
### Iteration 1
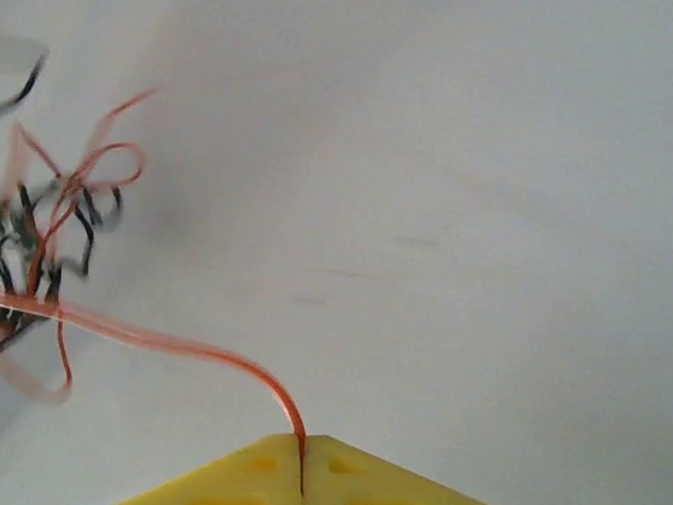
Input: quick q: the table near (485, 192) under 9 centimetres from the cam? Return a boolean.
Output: False

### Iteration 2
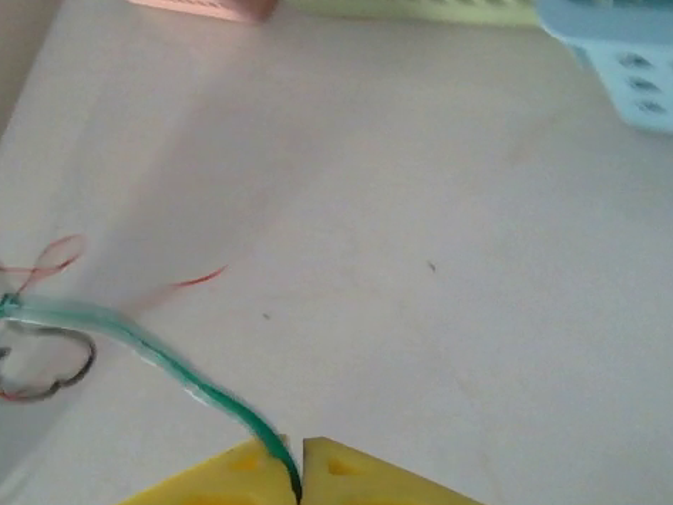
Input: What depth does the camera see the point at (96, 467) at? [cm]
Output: 33 centimetres or so.
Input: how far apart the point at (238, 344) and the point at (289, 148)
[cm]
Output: I get 11 centimetres.
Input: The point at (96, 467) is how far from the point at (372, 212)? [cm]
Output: I'd say 23 centimetres.
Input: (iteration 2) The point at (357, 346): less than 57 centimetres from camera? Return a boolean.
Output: True
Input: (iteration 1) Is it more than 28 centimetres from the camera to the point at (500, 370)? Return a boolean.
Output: False
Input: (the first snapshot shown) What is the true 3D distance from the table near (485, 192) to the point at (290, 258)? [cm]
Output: I get 7 centimetres.
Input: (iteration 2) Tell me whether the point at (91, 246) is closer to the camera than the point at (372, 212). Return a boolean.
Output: False
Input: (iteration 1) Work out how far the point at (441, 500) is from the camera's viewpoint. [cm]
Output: That's 7 centimetres.
